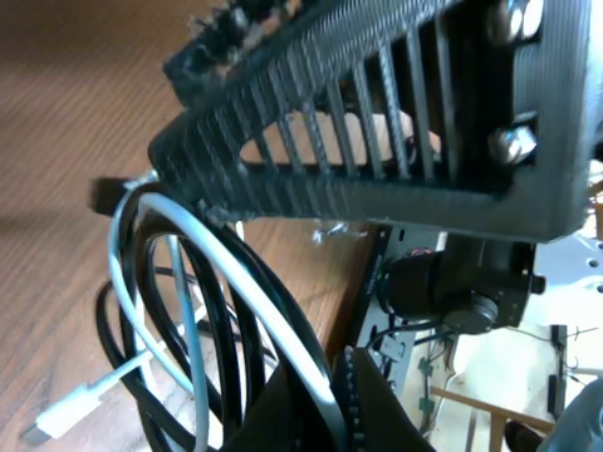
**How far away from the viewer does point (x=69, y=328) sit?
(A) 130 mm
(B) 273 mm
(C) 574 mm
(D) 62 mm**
(B) 273 mm

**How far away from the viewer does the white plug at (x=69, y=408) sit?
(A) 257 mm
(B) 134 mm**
(A) 257 mm

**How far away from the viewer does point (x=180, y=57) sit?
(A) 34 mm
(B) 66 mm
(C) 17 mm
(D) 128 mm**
(D) 128 mm

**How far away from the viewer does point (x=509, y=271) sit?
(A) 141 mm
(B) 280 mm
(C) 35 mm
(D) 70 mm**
(B) 280 mm

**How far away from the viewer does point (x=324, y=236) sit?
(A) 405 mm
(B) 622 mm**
(A) 405 mm

